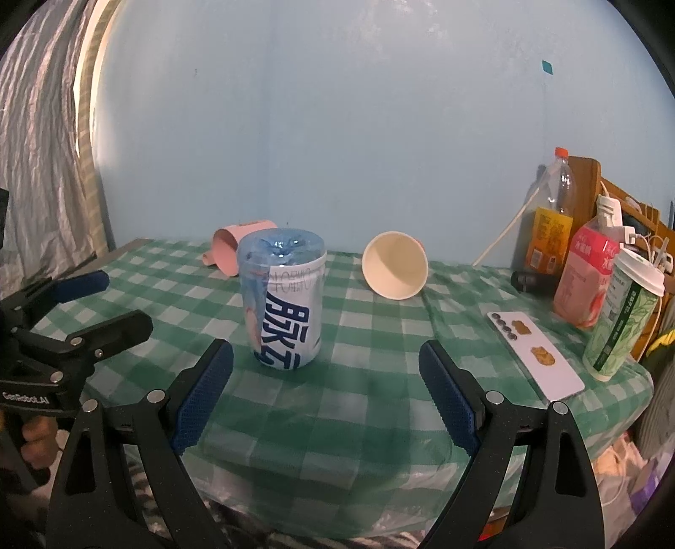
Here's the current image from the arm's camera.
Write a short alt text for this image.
Robotic gripper jaws in front of a checked table holding a wrapped package, tipped cups and drink bottles.

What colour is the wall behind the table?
Light blue.

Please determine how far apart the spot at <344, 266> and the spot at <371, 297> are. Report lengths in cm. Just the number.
10.7

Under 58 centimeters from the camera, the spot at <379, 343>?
Yes

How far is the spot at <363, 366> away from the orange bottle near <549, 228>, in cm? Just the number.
42.3

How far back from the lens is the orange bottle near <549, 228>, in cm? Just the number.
34.4

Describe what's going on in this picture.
Black gripper jaws with dark blue pads reach toward a table covered in a green and white checked cloth. A wrapped cylindrical package stands on the table, with a pink cup and a cream cup lying on their sides behind it. Bottles, a lidded cup and a flat white object sit on the right, and part of another gripper and someone's fingers show on the left.

